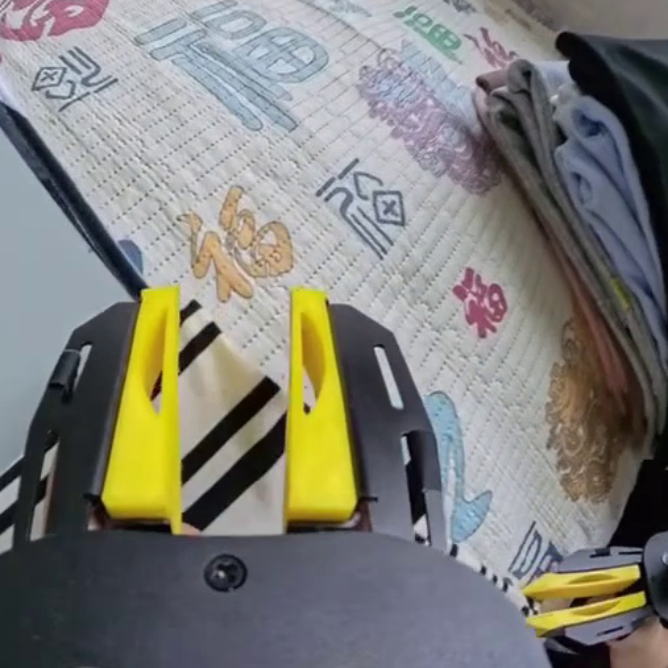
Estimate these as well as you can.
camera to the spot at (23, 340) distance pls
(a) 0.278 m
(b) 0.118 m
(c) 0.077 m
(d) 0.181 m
d
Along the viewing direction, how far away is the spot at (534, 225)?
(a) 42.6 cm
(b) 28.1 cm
a
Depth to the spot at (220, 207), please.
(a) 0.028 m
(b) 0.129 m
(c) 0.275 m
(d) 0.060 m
c
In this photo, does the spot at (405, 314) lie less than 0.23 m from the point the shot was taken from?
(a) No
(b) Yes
a
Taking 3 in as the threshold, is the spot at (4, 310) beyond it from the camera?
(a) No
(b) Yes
b
